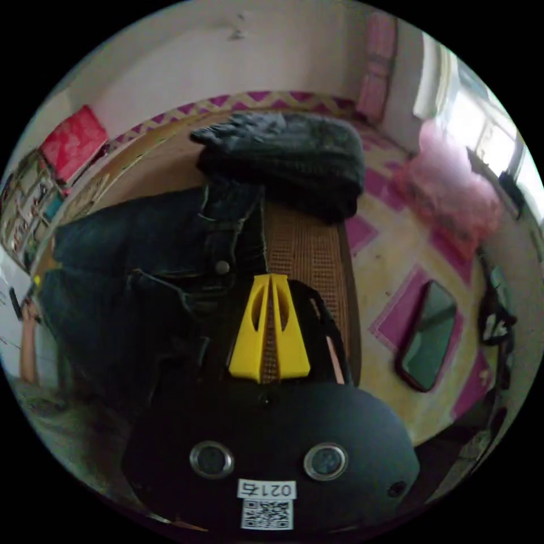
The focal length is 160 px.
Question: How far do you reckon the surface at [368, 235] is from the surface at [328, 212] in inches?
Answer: Approximately 4.5 inches

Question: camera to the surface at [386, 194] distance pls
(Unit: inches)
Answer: Approximately 16.1 inches

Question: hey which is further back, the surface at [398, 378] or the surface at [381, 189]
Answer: The surface at [381, 189]

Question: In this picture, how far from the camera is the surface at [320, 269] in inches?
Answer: Approximately 11.3 inches

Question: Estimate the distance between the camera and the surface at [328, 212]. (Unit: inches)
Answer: Approximately 12.6 inches

